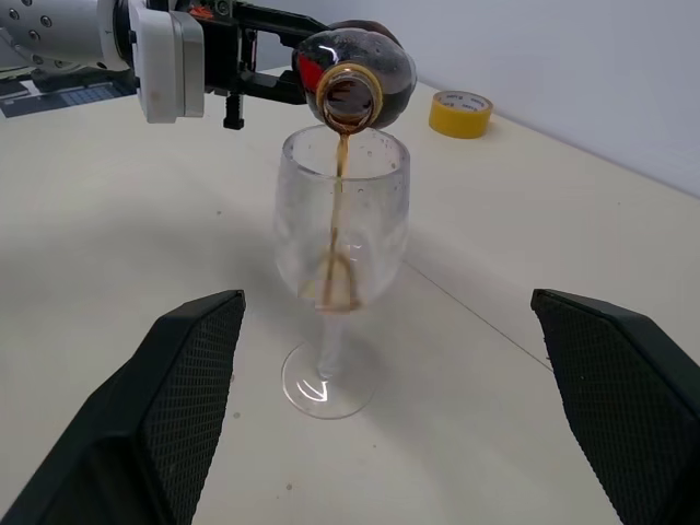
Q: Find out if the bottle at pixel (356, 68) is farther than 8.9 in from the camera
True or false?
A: False
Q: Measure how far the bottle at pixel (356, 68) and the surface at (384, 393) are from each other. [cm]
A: 21.1 cm
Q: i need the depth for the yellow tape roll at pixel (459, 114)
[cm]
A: 62.6 cm
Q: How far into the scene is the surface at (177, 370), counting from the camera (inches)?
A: 2.6 in
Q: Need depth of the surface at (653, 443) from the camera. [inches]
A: 2.5 in
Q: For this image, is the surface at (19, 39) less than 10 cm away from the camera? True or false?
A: False
